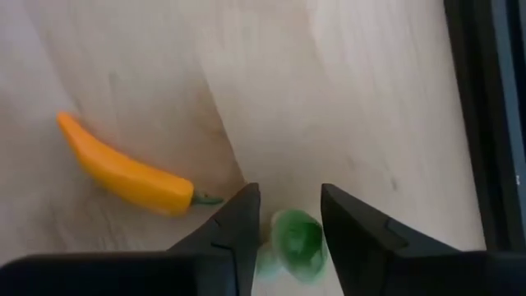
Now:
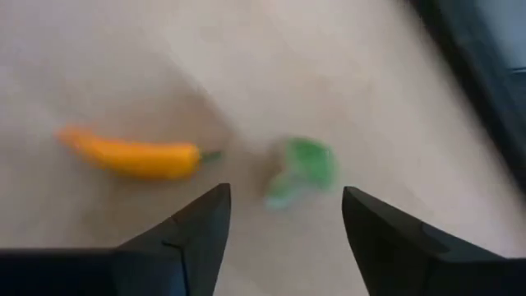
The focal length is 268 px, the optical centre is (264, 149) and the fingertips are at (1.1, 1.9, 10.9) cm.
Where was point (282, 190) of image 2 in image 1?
[266, 267]
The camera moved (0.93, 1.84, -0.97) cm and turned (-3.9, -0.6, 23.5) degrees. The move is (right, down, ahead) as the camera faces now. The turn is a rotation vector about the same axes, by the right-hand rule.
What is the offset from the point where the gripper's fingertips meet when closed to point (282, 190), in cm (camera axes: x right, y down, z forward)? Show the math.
Same point in image 1: (266, 267)
Lens distortion: small
With the camera's turn undone = (266, 267) rotated by (3.9, 0.6, -23.5) degrees = (311, 236)
Parallax in y = 236 - 190 = 46 px
Pixels from centre = 236 - 149 = 87 px
Depth = (focal length * move down - pixels from centre * move ahead) / parallax = (268 * 1.84 - 87 * (-0.97)) / 46 = (493.12 - (-84.39)) / 46 = 577.51 / 46 = 12.6 cm
Right of the camera = (x - centre x) * depth / focal length = (282 - 264) * 12.6 / 268 = 0.8 cm
Down from the camera = (y - centre y) * depth / focal length = (190 - 149) * 12.6 / 268 = 1.9 cm
Offset = (right, down, depth) - fingertips = (0.8, 1.9, 12.6) - (1.1, 1.9, 10.9) = (-0.3, 0.0, 1.7) cm
Between the fingers? maybe
